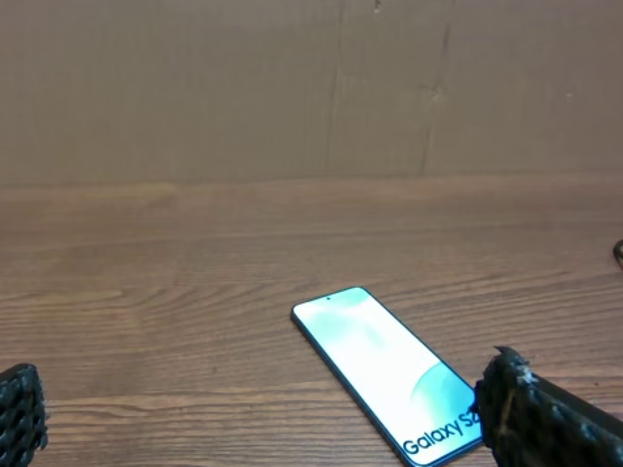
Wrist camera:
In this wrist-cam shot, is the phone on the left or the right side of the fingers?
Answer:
right
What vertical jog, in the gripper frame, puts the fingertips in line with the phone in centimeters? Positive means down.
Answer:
14.9
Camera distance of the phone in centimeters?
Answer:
28.6
